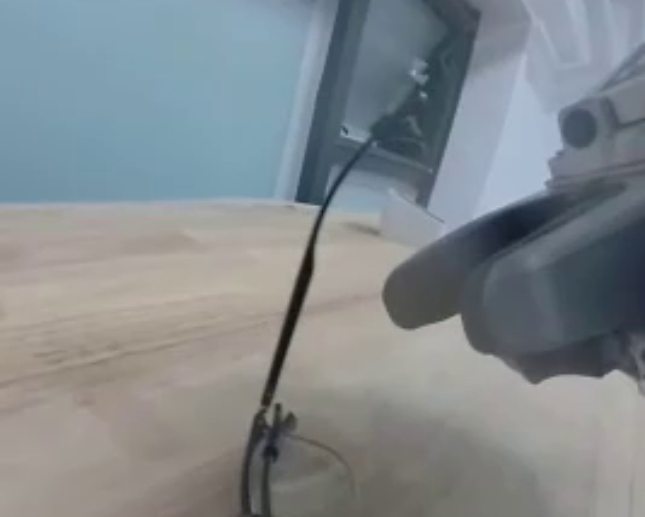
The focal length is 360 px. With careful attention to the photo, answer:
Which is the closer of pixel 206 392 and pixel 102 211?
pixel 206 392

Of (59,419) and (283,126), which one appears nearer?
(59,419)

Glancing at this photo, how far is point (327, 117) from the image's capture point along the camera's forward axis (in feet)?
4.458

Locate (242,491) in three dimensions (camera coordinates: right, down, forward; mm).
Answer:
(-30, 90, 119)

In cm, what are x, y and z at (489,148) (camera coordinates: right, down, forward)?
(89.5, -61.2, 195.1)

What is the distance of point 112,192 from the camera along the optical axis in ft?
3.063

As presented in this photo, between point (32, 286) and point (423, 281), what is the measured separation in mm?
264

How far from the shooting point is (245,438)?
0.147 metres

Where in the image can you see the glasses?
[293,300]

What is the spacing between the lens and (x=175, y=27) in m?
0.919

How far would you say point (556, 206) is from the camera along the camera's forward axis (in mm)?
155

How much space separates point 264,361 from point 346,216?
0.684 meters

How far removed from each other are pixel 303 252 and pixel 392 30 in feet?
5.629

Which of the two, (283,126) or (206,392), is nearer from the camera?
(206,392)

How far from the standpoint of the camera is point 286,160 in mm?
1412

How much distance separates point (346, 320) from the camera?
30.6 cm

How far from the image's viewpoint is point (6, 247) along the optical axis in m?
0.273

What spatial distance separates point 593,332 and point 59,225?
0.466m
